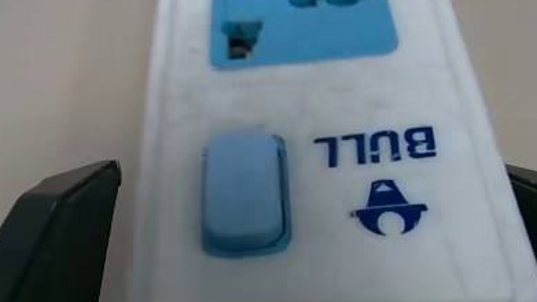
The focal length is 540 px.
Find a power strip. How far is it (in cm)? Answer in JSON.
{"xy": [330, 220], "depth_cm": 7.5}
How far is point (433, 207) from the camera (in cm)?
7.3
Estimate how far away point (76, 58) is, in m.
0.154
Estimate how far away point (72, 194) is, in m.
0.083
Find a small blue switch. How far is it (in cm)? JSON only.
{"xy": [245, 202], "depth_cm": 7.5}
